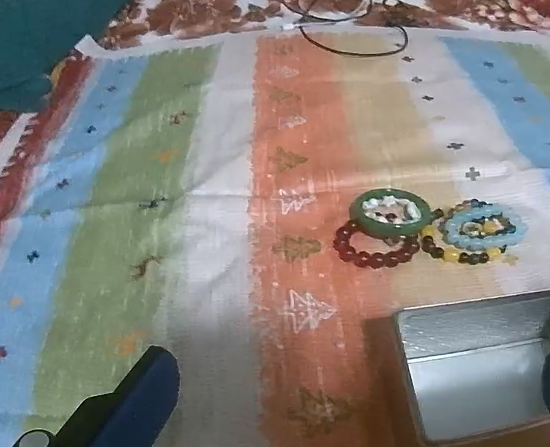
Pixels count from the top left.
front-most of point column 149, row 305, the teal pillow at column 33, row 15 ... point column 149, row 305
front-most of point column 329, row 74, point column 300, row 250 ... point column 300, row 250
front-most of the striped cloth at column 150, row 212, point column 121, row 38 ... striped cloth at column 150, row 212
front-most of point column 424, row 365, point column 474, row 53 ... point column 424, row 365
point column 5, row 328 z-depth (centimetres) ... 34.3
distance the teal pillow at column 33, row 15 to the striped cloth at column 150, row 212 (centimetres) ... 55.6
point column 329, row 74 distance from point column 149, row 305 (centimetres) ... 41.7
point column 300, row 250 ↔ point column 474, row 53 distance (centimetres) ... 51.7
